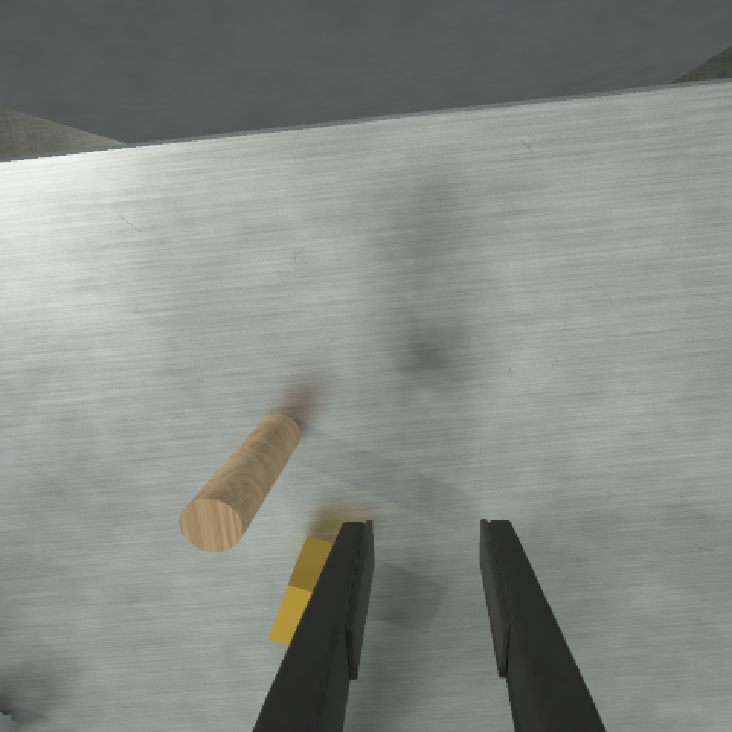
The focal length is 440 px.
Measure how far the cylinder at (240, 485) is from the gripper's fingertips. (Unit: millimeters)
64

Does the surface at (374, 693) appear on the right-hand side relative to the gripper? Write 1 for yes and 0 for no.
0

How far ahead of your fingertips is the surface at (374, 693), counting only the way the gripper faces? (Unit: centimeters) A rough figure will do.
7

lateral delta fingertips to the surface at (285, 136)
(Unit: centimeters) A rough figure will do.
5 left

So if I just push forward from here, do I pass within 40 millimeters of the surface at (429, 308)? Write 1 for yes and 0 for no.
0

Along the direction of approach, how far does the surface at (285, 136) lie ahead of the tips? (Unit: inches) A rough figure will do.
3

